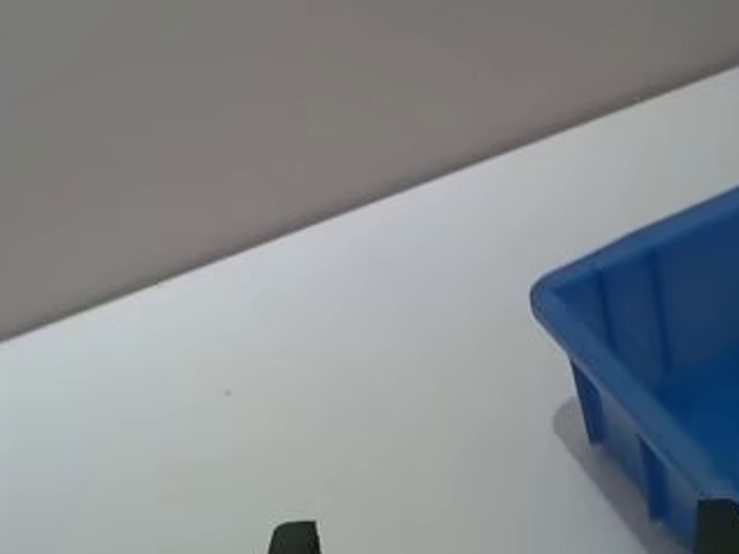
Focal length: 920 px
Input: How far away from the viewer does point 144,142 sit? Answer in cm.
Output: 55.7
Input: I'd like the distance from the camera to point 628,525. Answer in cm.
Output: 33.7
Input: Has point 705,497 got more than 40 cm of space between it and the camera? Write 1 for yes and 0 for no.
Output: 0
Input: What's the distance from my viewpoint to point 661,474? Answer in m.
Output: 0.311
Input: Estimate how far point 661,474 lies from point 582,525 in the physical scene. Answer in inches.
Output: 1.8
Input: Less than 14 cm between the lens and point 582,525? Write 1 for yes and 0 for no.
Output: 0
